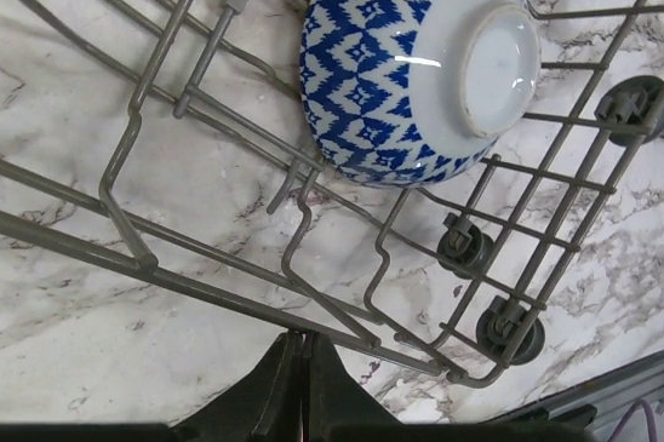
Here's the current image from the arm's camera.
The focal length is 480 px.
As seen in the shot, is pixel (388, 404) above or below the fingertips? In the shot, pixel (388, 404) is below the fingertips.
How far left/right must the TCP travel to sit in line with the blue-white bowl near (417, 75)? About 4.0 cm to the right.
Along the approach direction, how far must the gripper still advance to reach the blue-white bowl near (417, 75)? 8.8 cm or so.
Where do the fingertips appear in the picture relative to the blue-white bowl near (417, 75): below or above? In the picture, the fingertips are below the blue-white bowl near (417, 75).
